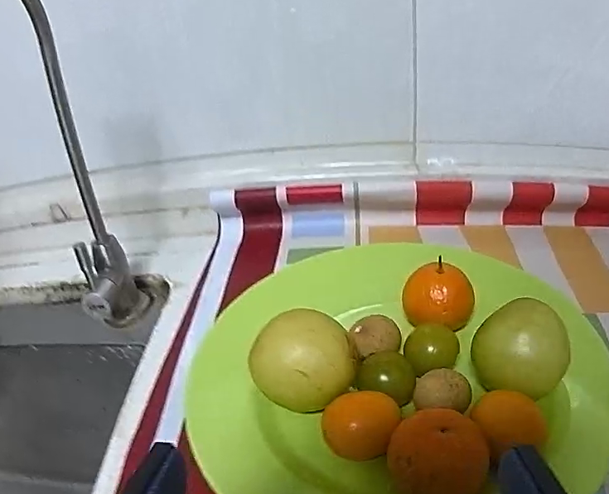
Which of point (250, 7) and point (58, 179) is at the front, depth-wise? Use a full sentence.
Checking point (250, 7) against point (58, 179), the one with less depth is point (250, 7).
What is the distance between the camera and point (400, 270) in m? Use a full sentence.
Looking through the camera, point (400, 270) is about 0.318 meters away.
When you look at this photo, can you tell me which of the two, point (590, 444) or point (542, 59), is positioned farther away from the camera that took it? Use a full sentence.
Checking point (590, 444) against point (542, 59), the farther from the camera turns out to be point (542, 59).
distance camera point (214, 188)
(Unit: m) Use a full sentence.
From the viewpoint of this photo, point (214, 188) is 0.396 meters away.
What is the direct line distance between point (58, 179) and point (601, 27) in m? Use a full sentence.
A string stretched from point (58, 179) to point (601, 27) would measure 0.460 meters.
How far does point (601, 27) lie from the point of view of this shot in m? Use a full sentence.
The estimated depth of point (601, 27) from the camera is 0.310 meters.
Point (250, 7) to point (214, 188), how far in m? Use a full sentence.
The straight-line distance between point (250, 7) and point (214, 188) is 0.143 meters.
